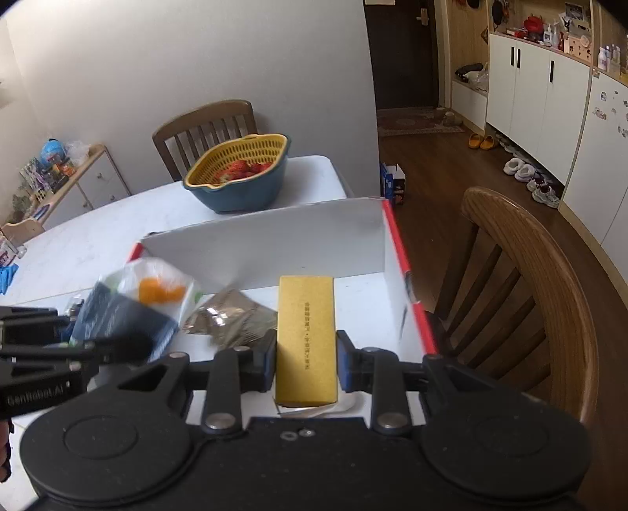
Point to a wooden chair, then give the depth in feet. Not visible? Then just say "n/a".
x=556, y=288, 0.9 ft
what is distance of the bag at x=134, y=307 to the camera
Not visible? Then just say "n/a".
0.5 ft
How far from the camera would you say the point at x=438, y=115 is?
7.7 ft
Give a pixel on a long yellow box, and its distance along the optical axis in feet. Not visible? Then just say "n/a".
x=306, y=334, 0.4 ft
Find the real distance, not the image one, between the crumpled silver pouch at x=232, y=318 and the point at x=351, y=147. Not visible? Then just say "n/a".
4.0 ft
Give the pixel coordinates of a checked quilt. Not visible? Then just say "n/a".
n/a
